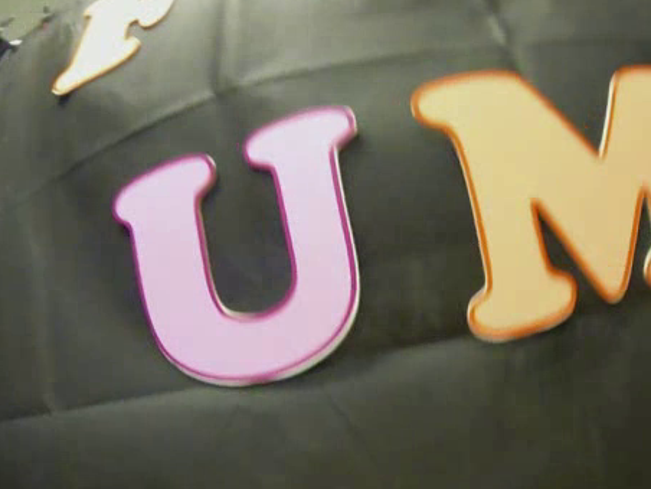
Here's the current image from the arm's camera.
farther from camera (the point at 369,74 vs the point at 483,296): the point at 369,74
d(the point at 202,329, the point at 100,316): 5.9 inches
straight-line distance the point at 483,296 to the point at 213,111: 15.6 inches
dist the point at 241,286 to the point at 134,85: 16.2 inches
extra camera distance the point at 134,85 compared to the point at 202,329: 6.0 inches
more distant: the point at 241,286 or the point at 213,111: the point at 213,111
